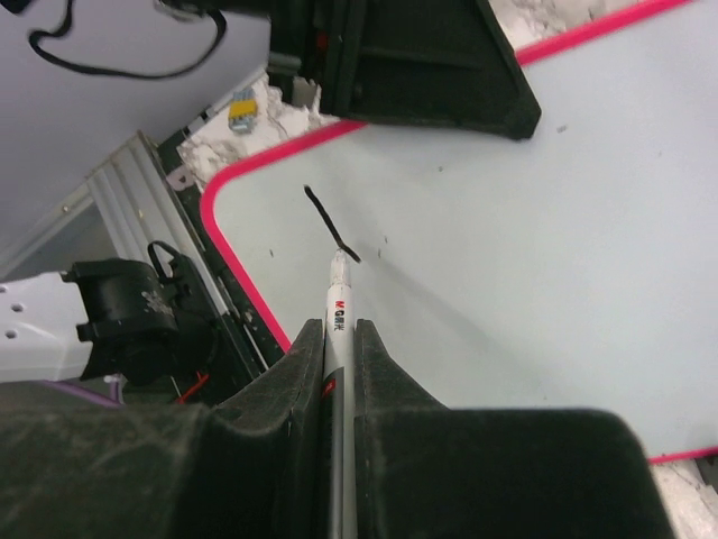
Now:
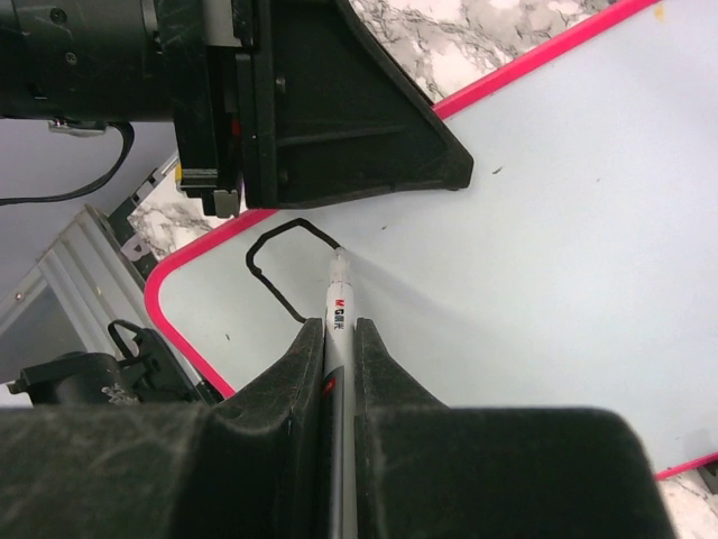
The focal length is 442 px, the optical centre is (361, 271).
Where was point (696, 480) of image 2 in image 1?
[691, 469]
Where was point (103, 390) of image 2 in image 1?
[143, 294]
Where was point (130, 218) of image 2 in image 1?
[179, 149]
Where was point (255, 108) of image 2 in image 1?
[354, 16]
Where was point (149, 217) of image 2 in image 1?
[198, 150]
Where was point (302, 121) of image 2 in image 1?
[391, 40]
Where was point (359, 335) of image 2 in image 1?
on the gripper
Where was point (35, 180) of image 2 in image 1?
[97, 97]
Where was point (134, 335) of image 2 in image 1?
[170, 257]
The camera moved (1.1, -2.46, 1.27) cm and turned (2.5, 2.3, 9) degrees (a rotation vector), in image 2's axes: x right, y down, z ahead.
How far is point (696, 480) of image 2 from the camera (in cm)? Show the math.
In image 1: (691, 469)
Lens distortion: small
Corrected for the turn = (691, 469) rotated by (-2.5, -2.3, -9) degrees = (697, 434)
Disparity in y = 434 - 480 = -46 px
Pixels from centre = 434 - 271 = 163 px
Depth = (focal length × move down - pixels from centre × move ahead) / disparity = (442 × (-2.46) - 163 × 1.27) / (-46) = (-1087.32 - 207.01) / (-46) = -1294.33 / (-46) = 28.1 cm
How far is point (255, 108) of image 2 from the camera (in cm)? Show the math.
In image 1: (354, 16)
Lens distortion: small
Corrected for the turn = (354, 16) rotated by (-2.5, -2.3, -9) degrees = (299, 46)
Disparity in y = 46 - 108 = -62 px
Pixels from centre = 46 - 271 = -225 px
Depth = (focal length × move down - pixels from centre × move ahead) / disparity = (442 × (-2.46) - (-225) × 1.27) / (-62) = (-1087.32 - (-285.75)) / (-62) = -801.57 / (-62) = 12.9 cm
